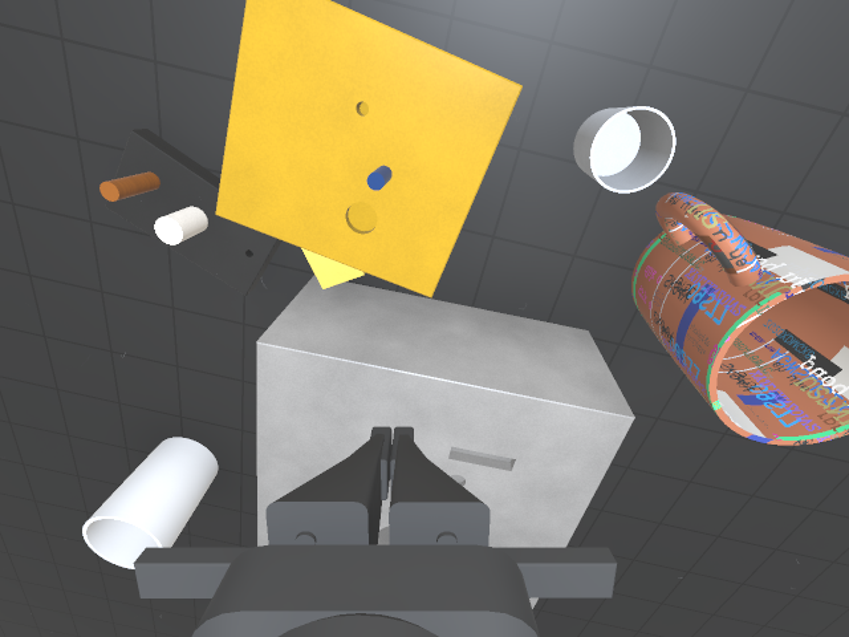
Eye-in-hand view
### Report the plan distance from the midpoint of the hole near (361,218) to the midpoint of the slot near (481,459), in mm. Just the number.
119

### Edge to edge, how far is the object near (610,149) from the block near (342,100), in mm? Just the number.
38

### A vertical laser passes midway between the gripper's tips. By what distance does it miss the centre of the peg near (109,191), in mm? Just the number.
157

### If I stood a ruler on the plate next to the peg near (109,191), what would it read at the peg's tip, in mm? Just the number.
29

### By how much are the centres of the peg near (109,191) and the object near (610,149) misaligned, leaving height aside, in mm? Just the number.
223

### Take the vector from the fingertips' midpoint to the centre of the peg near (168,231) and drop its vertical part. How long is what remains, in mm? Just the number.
132

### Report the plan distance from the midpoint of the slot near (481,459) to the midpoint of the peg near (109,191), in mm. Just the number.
202

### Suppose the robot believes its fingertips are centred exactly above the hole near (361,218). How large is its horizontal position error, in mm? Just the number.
84

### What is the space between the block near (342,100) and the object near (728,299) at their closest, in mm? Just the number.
74

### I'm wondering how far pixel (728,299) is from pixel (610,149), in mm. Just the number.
88

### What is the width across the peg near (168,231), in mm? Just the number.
14

